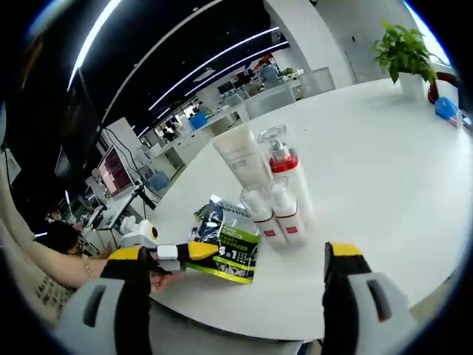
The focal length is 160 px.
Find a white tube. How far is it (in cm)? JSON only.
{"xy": [235, 144], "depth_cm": 20.1}
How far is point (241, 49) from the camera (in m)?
3.846
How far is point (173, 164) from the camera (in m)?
3.655
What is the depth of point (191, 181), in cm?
69.0
